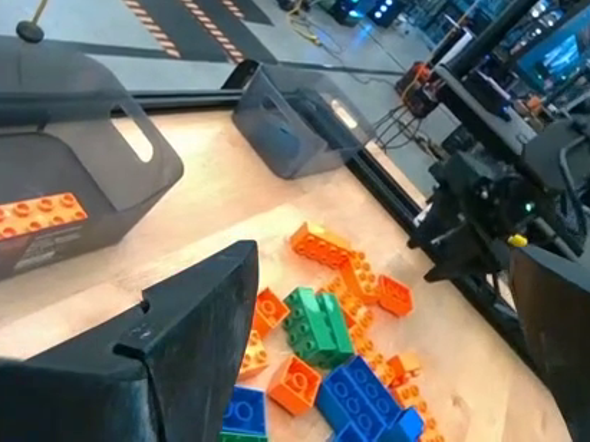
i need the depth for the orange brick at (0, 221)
305 millimeters
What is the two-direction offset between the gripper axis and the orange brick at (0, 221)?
236 millimeters to the left, 70 millimeters down
